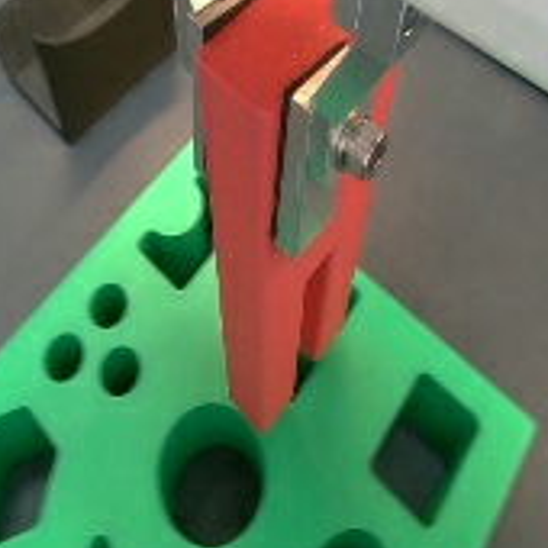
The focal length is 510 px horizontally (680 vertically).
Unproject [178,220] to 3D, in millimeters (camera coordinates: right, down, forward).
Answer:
(-56, -23, 294)

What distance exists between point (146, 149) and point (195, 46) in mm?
267

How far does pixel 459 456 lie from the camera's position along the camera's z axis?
26.9 centimetres

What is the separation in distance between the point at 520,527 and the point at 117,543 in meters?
0.21

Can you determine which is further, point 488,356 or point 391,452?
point 488,356

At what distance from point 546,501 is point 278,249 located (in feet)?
0.73

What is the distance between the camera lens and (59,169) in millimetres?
370

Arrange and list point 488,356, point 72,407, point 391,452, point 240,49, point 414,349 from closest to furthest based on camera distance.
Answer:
point 240,49 → point 72,407 → point 414,349 → point 391,452 → point 488,356

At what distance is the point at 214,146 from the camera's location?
13.2 centimetres

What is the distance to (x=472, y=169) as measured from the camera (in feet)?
1.27

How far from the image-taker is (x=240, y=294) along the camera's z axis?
6.68 inches

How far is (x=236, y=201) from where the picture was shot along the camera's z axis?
141 millimetres

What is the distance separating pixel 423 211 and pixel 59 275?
256mm

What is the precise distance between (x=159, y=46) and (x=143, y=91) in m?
0.03

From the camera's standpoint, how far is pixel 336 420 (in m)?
0.25

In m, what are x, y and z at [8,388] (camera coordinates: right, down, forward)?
(-0.136, 0.044, 0.246)

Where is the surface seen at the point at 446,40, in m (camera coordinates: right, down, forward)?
(0.146, -0.149, 0.445)

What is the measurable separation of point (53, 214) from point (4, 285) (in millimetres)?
51

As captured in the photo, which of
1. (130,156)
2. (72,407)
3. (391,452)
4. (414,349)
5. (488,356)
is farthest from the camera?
(130,156)

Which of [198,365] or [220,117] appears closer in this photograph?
[220,117]

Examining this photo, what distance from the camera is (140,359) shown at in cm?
25.8

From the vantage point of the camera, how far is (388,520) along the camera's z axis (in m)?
0.23

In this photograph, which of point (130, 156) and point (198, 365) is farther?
point (130, 156)
